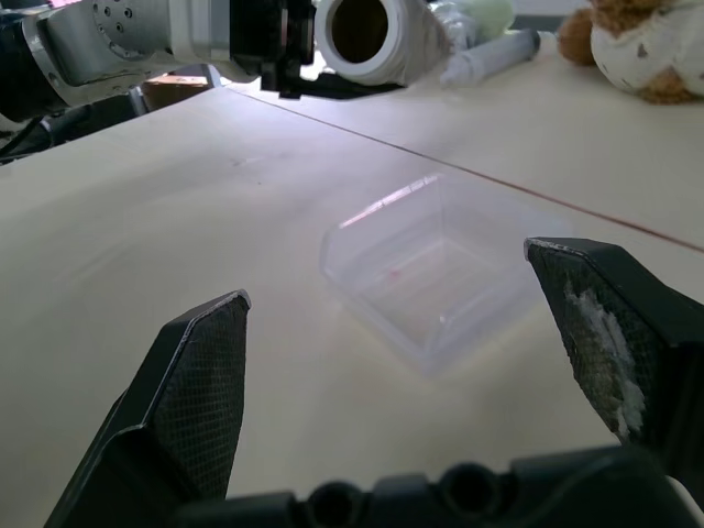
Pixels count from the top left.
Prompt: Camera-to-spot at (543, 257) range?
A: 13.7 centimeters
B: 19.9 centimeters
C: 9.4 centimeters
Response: C

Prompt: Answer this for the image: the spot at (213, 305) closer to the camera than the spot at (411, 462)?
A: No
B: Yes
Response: B

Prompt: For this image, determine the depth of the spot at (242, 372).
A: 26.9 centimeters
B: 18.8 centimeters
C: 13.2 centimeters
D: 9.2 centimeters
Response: D

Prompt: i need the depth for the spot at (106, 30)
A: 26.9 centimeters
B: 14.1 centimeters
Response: A

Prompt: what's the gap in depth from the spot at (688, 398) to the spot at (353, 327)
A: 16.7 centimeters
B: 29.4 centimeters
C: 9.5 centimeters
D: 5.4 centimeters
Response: A

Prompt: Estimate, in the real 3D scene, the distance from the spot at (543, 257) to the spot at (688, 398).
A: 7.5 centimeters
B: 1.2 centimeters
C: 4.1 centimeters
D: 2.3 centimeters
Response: C

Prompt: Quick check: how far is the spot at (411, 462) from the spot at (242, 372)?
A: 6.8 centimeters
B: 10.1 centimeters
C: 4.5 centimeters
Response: B

